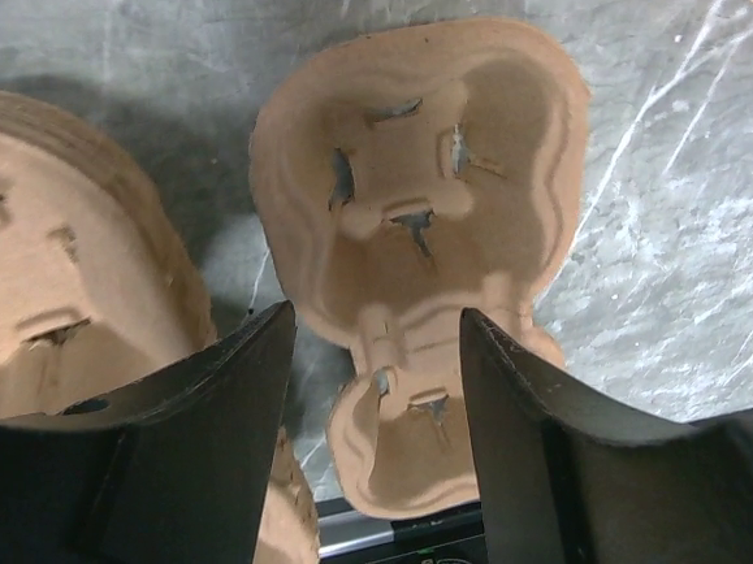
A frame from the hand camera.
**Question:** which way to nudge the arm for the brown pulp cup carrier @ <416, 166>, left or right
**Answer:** right

